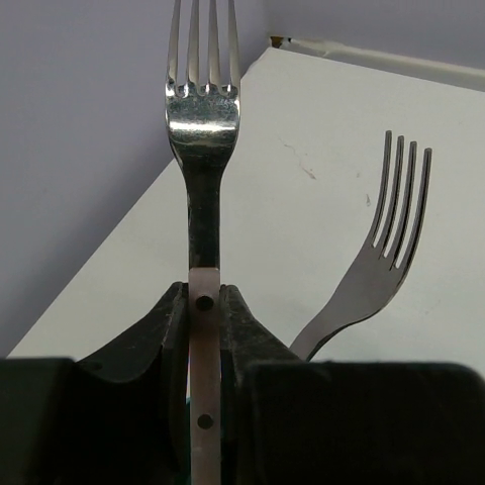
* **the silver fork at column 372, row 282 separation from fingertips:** 6.5 cm
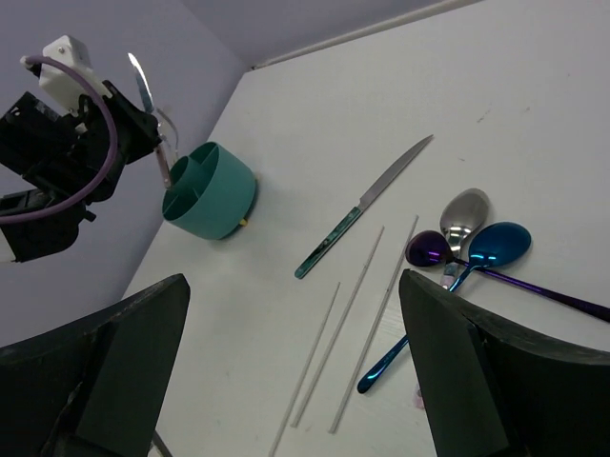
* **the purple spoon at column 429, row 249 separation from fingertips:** 23.2 cm
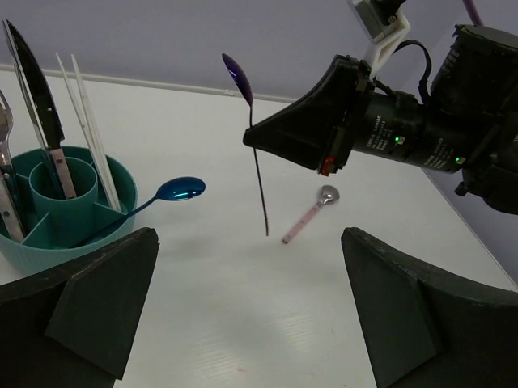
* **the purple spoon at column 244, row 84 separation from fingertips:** 19.4 cm
